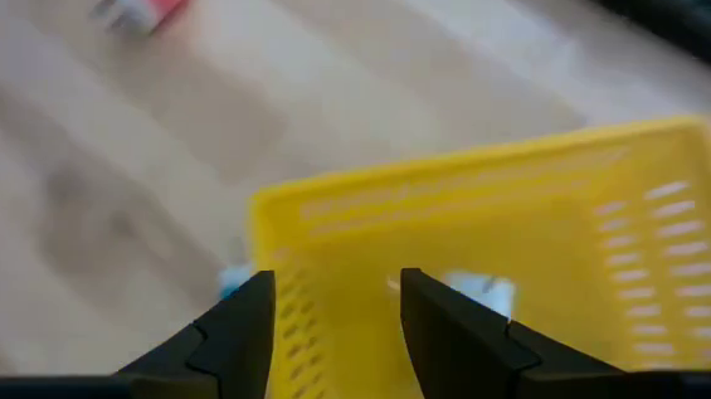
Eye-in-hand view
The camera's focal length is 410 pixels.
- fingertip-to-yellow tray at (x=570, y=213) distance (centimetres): 12.9
